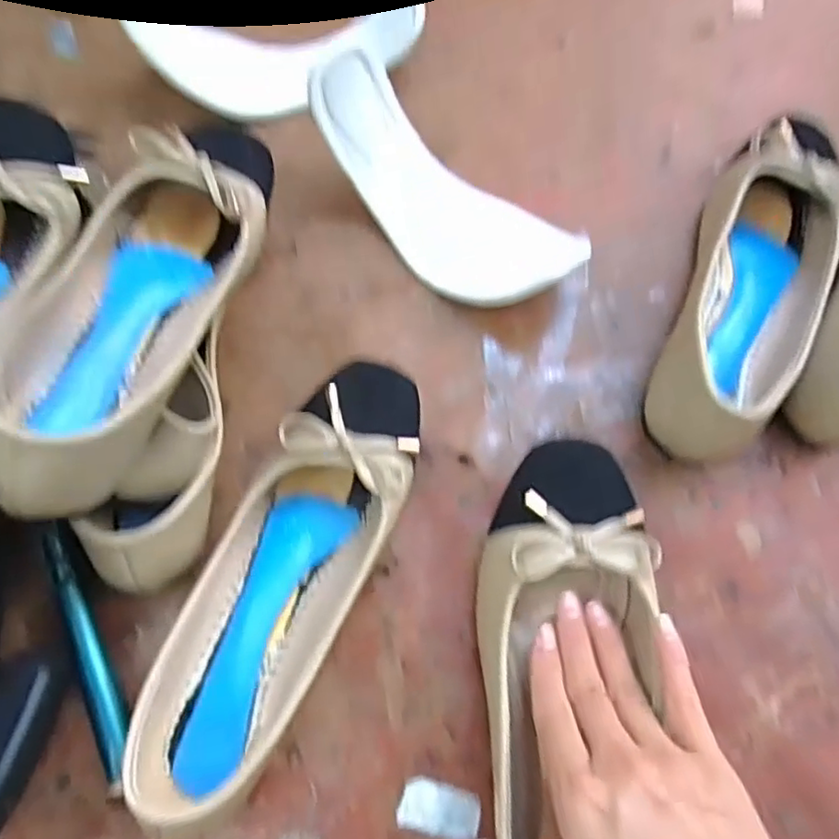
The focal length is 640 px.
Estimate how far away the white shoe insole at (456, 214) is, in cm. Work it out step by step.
Opposite edges: (313, 72), (559, 282)
True size ≈ 20.1 cm
Size in the image = sqrt((559 - 313)^2 + (282 - 72)^2) = 323 px
Depth = focal length * true size / size in the image = 640 * 20.1 / 323 = 39.8 cm
